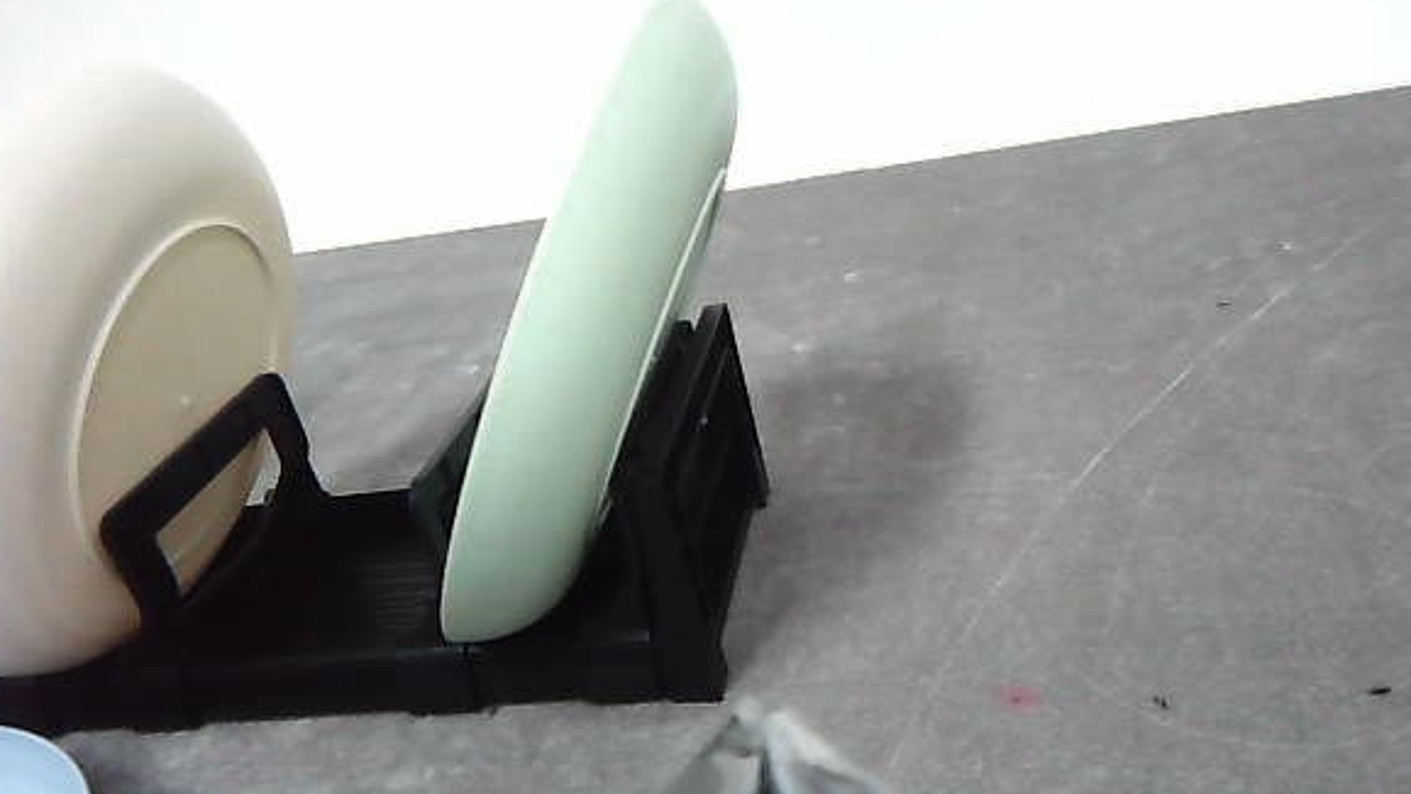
Q1. Give an estimate of the overall length of the sage-green plate at x=626, y=238. Report lengths in inches.
A1. approx. 6.8 inches

Q2. Give me the depth of the sage-green plate at x=626, y=238. Report lengths in inches.
A2. approx. 9.7 inches

